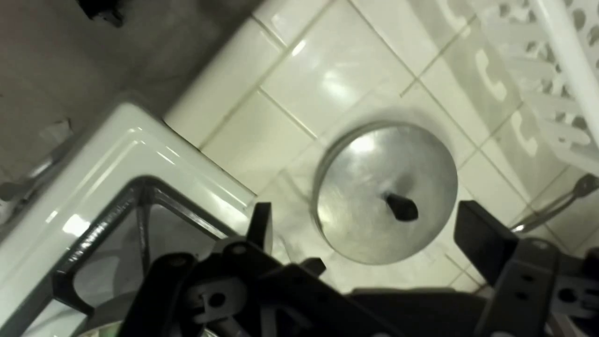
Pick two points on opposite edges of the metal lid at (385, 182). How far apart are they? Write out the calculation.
Physical size ≈ 15.1 cm
Opposite edges: (374, 264), (394, 121)
Apparent size = sqrt((394 - 374)^2 + (264 - 121)^2) = 144 px
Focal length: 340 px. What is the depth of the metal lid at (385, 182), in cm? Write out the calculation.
Distance = focal length * physical size / apparent size = 340 * 15.1 / 144 = 35.7 cm
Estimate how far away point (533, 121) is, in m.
0.380
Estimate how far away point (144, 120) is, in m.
0.303
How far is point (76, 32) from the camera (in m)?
1.102
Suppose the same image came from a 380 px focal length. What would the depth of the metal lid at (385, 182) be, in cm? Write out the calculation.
Distance = focal length * physical size / apparent size = 380 * 15.1 / 144 = 39.8 cm
